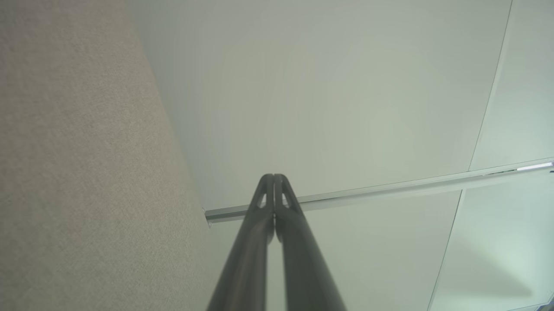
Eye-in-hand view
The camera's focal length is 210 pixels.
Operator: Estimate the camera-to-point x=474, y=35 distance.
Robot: Approximately 54.9 centimeters.
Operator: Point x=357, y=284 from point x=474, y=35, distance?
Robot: ~108.0 centimeters
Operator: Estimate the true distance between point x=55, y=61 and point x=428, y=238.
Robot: It comes to 122.8 centimeters.
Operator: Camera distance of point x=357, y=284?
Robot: I'd estimate 103.3 centimeters.
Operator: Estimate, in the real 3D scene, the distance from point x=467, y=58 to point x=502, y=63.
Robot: roughly 12.0 centimeters
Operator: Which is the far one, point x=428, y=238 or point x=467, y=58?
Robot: Point x=428, y=238, I'd say.
